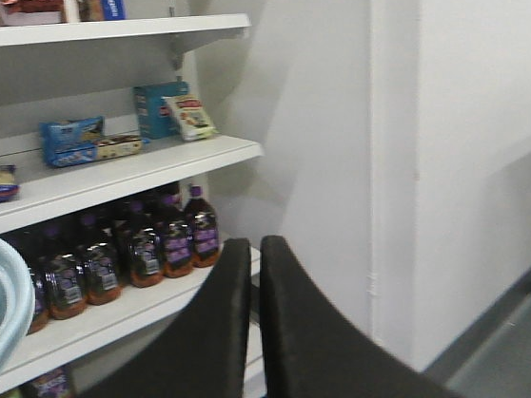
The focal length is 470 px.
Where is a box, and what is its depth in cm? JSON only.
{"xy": [155, 123], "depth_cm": 126.5}
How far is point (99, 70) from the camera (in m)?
1.20
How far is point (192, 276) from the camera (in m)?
1.16
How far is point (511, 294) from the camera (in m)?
1.59
